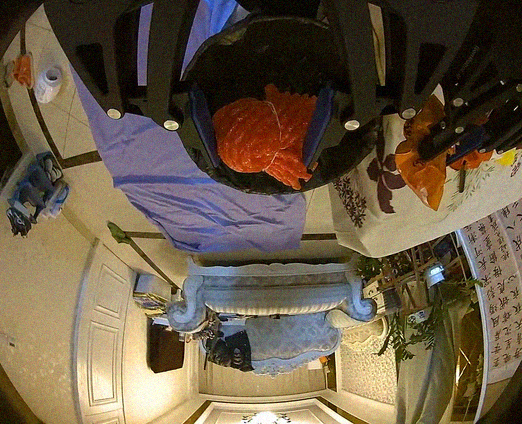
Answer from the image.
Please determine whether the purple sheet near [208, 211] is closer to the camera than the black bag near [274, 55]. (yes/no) no
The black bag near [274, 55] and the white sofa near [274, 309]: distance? 5.4 feet
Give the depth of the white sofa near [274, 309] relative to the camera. 5.0 feet
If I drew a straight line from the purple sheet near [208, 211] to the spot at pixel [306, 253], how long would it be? 3.2 feet
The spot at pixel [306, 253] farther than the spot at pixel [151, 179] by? 2.4 feet
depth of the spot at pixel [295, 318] 6.4 feet
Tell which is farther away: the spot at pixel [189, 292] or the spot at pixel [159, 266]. the spot at pixel [159, 266]
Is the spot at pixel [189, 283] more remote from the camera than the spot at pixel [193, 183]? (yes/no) yes
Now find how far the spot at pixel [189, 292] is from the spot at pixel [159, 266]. 2.3 feet
